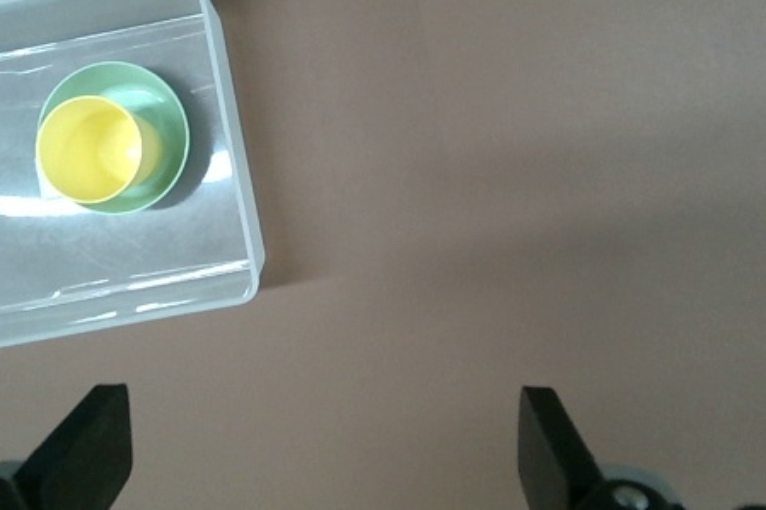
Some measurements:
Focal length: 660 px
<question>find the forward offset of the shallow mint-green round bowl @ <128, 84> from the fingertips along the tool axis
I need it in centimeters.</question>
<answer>Ignoring sideways offset, the shallow mint-green round bowl @ <128, 84> is ahead of the fingertips along the gripper's axis by 39.4 centimeters.</answer>
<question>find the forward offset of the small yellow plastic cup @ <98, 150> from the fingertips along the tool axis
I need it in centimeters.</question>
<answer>Ignoring sideways offset, the small yellow plastic cup @ <98, 150> is ahead of the fingertips along the gripper's axis by 38.5 centimeters.</answer>
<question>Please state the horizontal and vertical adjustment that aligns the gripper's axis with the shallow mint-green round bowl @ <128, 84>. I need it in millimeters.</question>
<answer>In the gripper's own frame, pointing the fingers straight at the shallow mint-green round bowl @ <128, 84> calls for a shift of 188 millimeters left and 104 millimeters up.</answer>
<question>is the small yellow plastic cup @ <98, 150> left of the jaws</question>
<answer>yes</answer>
